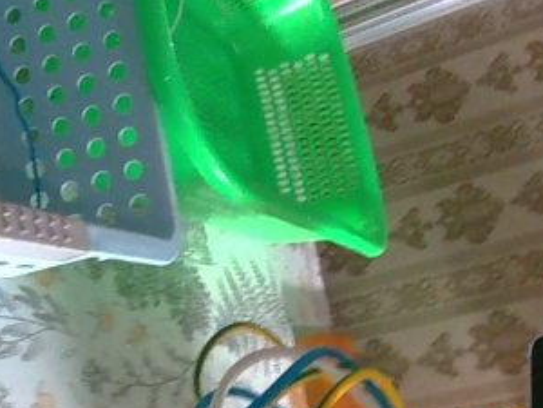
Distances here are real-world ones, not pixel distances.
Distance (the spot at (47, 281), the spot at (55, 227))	5.1 in.
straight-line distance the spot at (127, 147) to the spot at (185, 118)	1.1 in.
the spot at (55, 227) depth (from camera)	8.3 in.
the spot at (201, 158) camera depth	11.9 in.
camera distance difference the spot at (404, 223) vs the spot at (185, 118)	19.2 in.
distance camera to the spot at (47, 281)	13.0 in.
